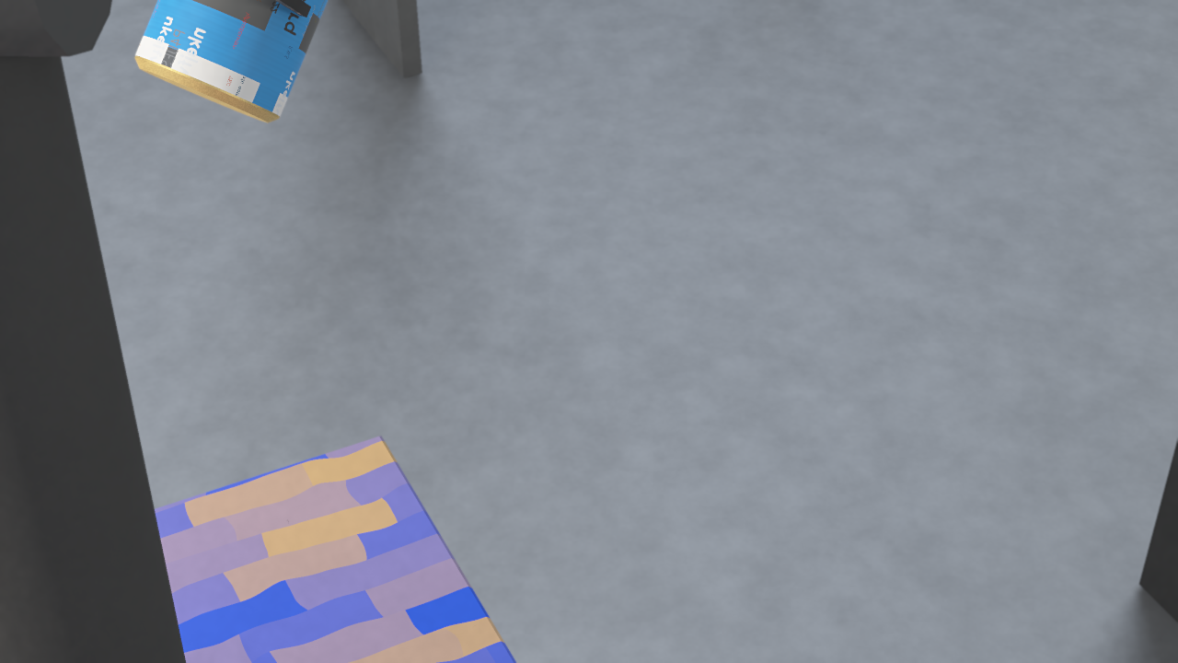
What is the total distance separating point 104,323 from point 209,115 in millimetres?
2455

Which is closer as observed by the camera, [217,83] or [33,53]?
[33,53]

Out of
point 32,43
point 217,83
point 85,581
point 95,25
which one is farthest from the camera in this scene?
point 217,83

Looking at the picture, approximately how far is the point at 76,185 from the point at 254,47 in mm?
333

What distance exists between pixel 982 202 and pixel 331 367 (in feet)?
3.35

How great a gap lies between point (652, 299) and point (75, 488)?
2.00 metres

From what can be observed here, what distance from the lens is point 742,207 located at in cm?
270.8

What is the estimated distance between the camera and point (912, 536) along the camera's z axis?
7.105 feet

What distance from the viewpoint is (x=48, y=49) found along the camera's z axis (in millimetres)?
460

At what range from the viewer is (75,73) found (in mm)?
3038

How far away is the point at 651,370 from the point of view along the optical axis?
2413 mm

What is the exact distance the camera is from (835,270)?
258.4 centimetres

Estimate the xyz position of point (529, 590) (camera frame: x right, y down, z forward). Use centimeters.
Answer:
(-7.0, 30.5, 210.3)

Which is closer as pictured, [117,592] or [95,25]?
[95,25]

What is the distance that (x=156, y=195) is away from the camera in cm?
275.0

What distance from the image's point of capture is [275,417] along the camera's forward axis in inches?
92.38

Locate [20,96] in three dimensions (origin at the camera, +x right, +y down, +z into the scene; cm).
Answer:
(-15.4, -6.4, 48.3)

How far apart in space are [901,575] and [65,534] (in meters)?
1.66

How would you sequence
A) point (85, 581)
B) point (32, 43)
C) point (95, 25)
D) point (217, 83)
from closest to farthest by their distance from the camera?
point (32, 43) → point (95, 25) → point (85, 581) → point (217, 83)

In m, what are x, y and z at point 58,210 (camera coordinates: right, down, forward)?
(-0.151, -0.034, 0.508)

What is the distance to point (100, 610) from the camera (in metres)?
0.59

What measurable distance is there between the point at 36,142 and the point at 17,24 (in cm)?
5.5

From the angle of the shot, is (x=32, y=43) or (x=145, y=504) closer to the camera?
(x=32, y=43)
